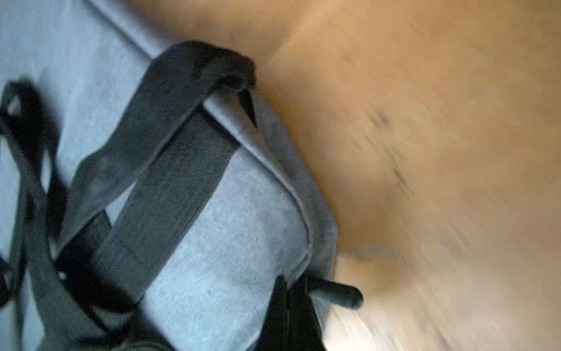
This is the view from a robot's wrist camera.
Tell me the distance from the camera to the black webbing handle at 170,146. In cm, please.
9.5
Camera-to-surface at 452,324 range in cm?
8.8
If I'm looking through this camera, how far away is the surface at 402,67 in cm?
9.8
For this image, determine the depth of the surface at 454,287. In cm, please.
8.8
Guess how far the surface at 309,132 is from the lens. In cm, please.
11.5
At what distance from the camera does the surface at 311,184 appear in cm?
10.8
